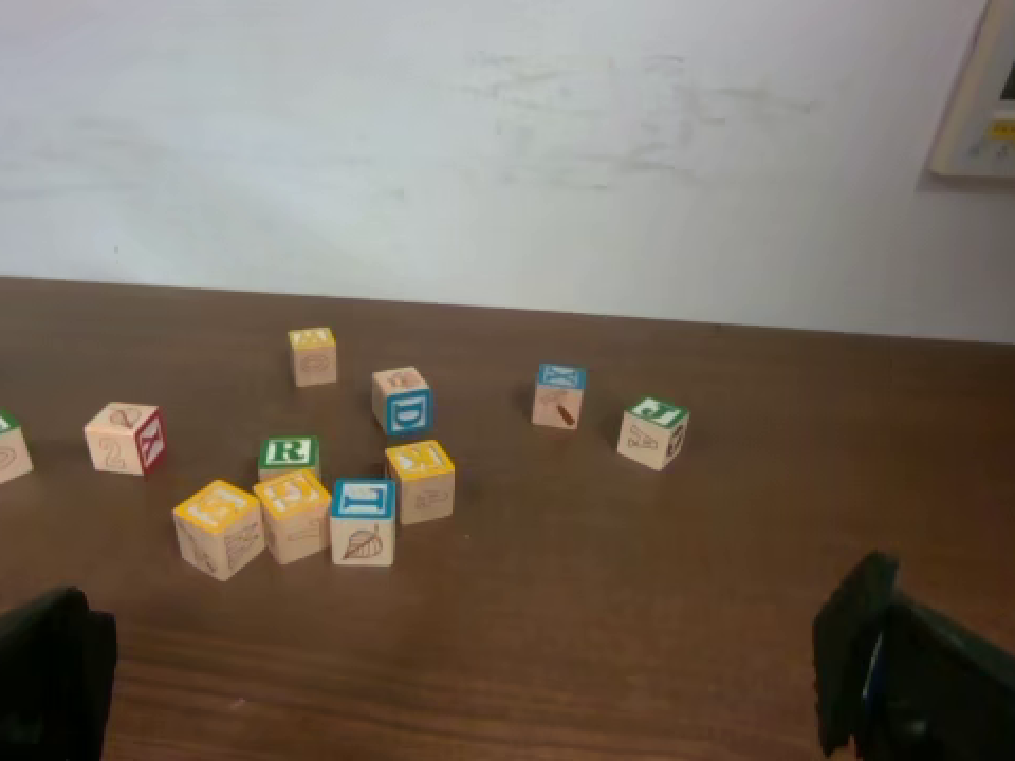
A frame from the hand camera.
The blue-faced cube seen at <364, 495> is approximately 3 cm in width.
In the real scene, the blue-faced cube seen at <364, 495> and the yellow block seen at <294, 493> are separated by 3 cm, point to point.
